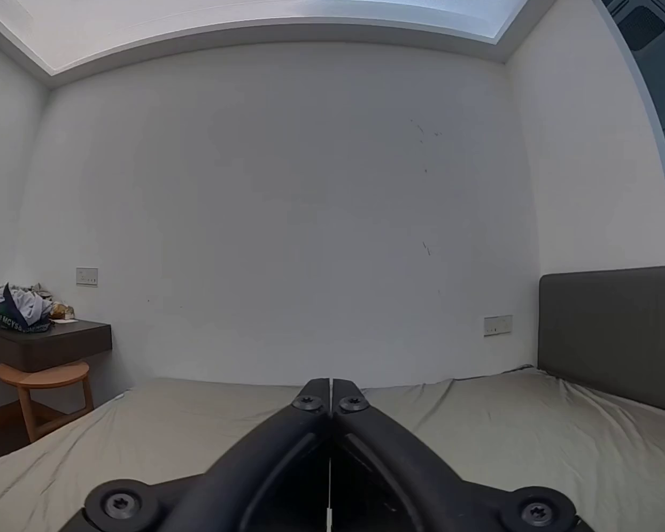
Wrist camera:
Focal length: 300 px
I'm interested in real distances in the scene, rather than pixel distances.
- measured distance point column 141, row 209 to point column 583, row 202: 2.15 m
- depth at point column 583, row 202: 1.07 m
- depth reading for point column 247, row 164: 1.38 m
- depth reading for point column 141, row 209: 1.35 m
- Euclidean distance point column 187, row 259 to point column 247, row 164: 0.54 m
